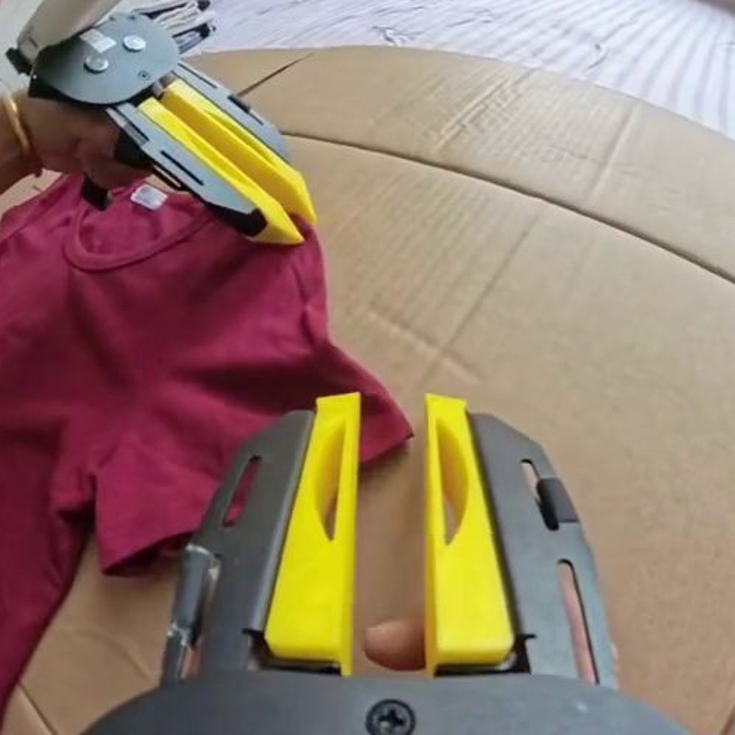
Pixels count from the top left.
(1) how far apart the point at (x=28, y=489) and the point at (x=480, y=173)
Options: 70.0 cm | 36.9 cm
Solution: 36.9 cm
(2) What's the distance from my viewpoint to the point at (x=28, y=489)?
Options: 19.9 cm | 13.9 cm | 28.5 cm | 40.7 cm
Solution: 19.9 cm
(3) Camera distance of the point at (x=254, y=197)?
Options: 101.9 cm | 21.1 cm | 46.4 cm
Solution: 21.1 cm
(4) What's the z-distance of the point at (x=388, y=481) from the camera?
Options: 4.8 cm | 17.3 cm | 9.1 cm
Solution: 17.3 cm
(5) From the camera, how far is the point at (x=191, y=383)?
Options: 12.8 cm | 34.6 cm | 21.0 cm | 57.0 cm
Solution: 21.0 cm
